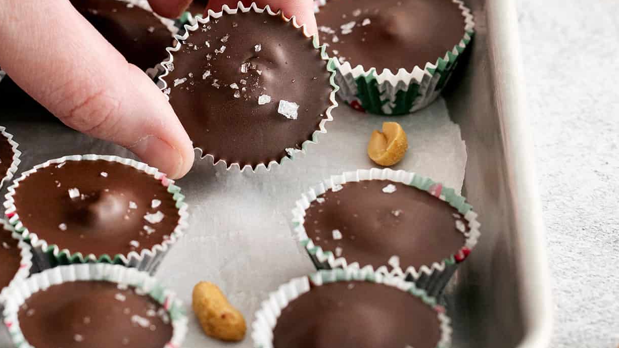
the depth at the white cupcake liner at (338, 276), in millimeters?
~438 mm
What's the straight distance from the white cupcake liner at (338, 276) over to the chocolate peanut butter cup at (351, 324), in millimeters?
~19 mm
